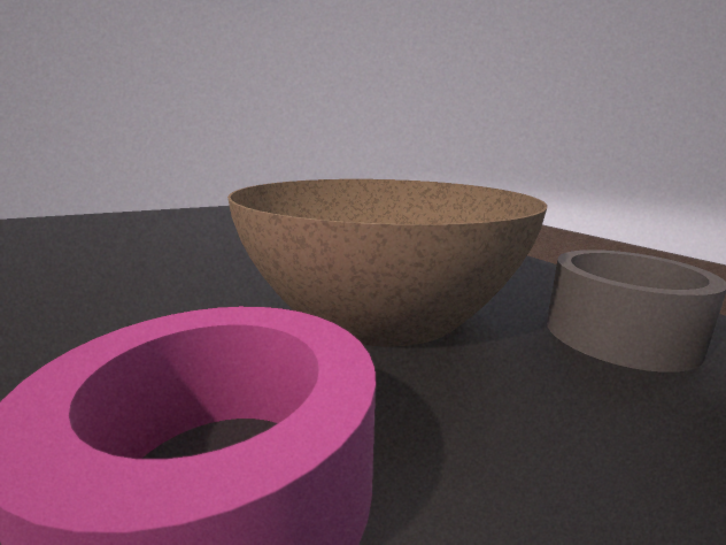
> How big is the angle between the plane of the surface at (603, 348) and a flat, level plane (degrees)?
90°
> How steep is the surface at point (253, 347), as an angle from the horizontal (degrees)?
90°
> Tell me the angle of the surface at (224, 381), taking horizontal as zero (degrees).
90°
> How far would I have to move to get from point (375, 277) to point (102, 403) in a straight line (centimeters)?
12.0 centimetres
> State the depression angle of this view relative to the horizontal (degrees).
19°
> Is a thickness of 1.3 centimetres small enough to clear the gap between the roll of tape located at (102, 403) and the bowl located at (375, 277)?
Yes
